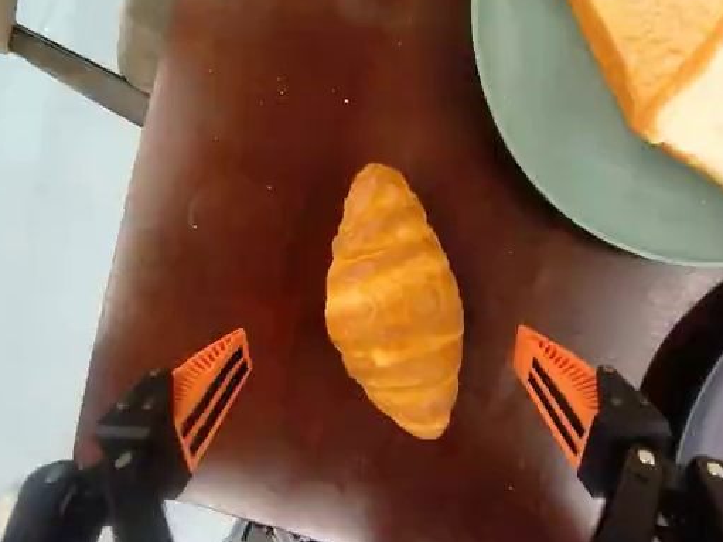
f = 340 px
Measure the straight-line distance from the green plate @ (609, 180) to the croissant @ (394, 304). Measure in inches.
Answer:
5.3 in.
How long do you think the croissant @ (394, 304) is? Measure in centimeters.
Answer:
12.1 cm.
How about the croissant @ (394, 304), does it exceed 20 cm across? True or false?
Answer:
False.
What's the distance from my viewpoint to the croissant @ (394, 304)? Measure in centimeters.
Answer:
14.9 cm.
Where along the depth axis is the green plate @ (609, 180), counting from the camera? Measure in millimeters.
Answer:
179 mm.
